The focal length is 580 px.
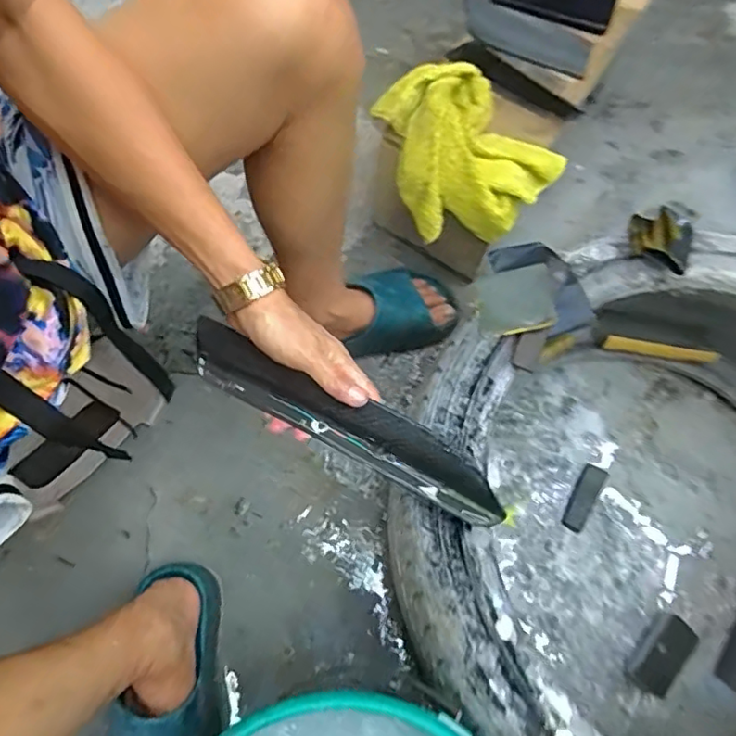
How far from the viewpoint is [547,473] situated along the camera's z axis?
73.3 cm

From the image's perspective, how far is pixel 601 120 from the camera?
931 millimetres

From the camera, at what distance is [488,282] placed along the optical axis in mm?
584

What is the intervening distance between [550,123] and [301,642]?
693mm

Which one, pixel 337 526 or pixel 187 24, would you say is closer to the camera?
pixel 187 24

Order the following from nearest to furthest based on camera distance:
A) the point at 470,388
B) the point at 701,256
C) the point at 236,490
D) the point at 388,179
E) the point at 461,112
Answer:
the point at 470,388 < the point at 701,256 < the point at 461,112 < the point at 236,490 < the point at 388,179

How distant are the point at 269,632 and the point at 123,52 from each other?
0.588 m

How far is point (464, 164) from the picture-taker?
632mm

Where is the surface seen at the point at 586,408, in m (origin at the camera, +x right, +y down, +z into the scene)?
(0.290, 0.054, 0.765)

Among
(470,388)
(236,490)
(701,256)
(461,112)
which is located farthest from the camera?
(236,490)

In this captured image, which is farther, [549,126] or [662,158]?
[662,158]

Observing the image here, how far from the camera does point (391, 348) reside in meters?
0.762

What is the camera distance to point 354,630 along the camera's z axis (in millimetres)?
668

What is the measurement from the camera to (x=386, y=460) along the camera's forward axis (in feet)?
1.516

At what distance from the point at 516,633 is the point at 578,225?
0.608 m

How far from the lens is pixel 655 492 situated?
72.7 centimetres

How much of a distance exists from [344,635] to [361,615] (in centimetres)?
2.8

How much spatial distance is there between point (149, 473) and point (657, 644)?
24.86 inches

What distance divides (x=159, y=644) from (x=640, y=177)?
0.906 metres

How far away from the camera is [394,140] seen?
2.277 ft

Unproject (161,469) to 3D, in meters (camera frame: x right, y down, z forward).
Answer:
(-0.260, 0.128, 0.726)

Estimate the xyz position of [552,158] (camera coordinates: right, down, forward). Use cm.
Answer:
(21.2, -24.1, 66.0)
